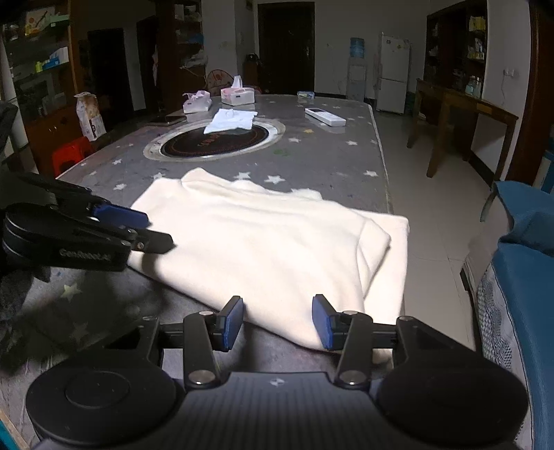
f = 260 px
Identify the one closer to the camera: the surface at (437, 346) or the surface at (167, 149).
the surface at (437, 346)
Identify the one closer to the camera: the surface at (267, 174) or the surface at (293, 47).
the surface at (267, 174)
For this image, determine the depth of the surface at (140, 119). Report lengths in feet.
12.5 feet
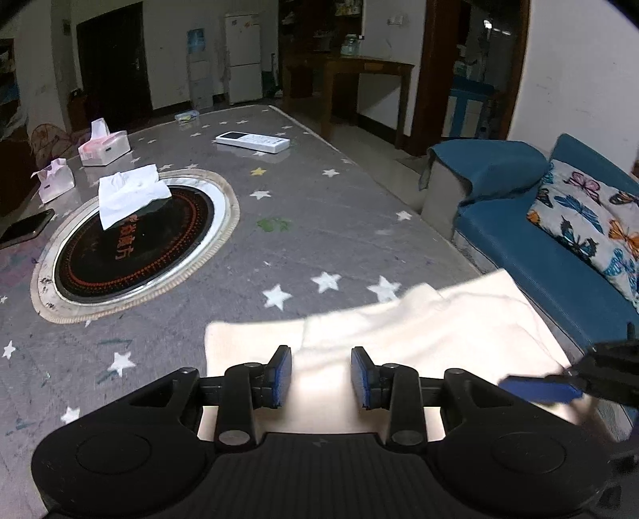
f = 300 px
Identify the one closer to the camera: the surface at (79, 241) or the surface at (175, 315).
the surface at (175, 315)
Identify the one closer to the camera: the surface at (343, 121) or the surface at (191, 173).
the surface at (191, 173)
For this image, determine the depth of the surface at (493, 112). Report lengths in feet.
8.2 feet
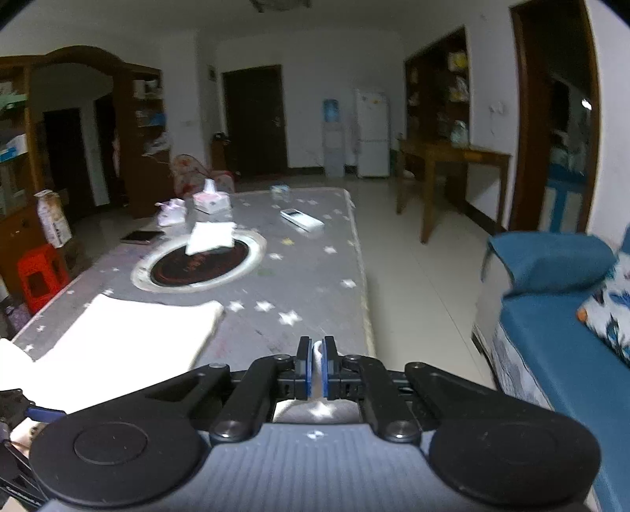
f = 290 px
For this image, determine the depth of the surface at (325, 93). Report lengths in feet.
13.9 feet
